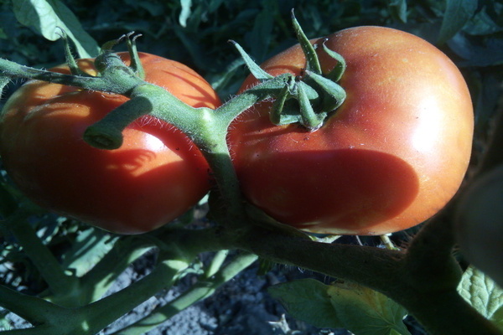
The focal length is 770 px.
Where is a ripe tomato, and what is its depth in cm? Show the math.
Location: (361, 139)
Edges: (246, 196), (467, 89)
Span in pixels = sqrt((467 - 246)^2 + (196 - 89)^2) = 246 px
Actual span: about 8.0 cm
Depth = focal length * actual span / span in pixels = 770 * 8.0 / 246 = 25.0 cm
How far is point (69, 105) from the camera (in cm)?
25.4
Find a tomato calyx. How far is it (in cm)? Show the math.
Location: (304, 86)
Edges: (292, 11), (319, 127)
Span in pixels = sqrt((319 - 292)^2 + (127 - 11)^2) = 119 px
Actual span: about 3.9 cm
Depth = focal length * actual span / span in pixels = 770 * 3.9 / 119 = 25.2 cm
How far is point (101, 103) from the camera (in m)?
0.256
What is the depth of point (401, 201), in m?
0.249
